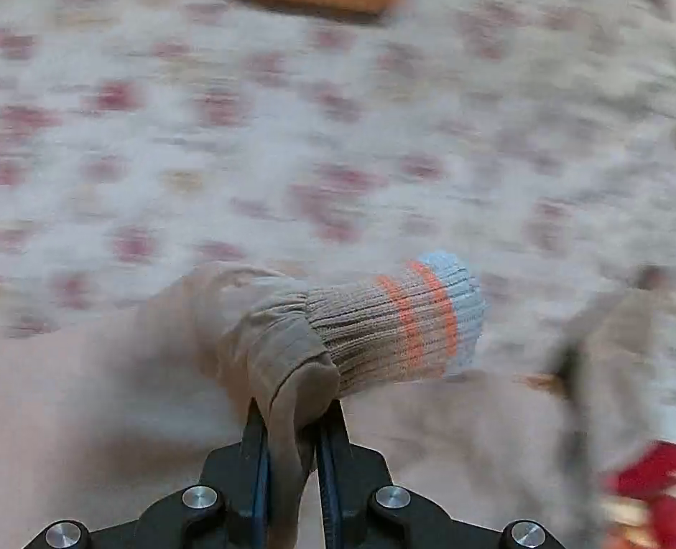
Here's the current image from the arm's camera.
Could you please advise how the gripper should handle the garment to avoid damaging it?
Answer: Hold it gently, without yanking
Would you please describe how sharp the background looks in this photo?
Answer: Quite blurry
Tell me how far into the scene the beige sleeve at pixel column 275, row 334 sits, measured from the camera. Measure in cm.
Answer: roughly 12.8 centimetres
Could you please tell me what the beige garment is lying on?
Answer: The beige garment is lying on a floral-patterned fabric.
